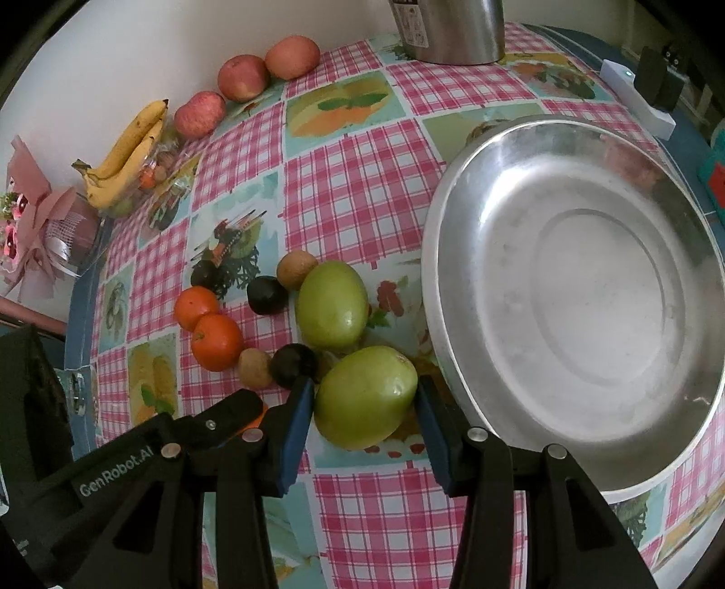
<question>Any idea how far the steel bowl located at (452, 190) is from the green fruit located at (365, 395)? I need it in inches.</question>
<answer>~4.3 in</answer>
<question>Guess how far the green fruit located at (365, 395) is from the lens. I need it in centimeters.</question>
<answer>It's about 10.5 cm away.</answer>
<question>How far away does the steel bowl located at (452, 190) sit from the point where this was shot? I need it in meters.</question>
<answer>Approximately 0.130 m.</answer>
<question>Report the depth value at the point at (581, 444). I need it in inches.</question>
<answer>Roughly 4.0 in.</answer>
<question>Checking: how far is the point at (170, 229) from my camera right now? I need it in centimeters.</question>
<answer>The depth is 25.6 cm.</answer>
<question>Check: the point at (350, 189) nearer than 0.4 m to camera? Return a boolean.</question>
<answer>True</answer>
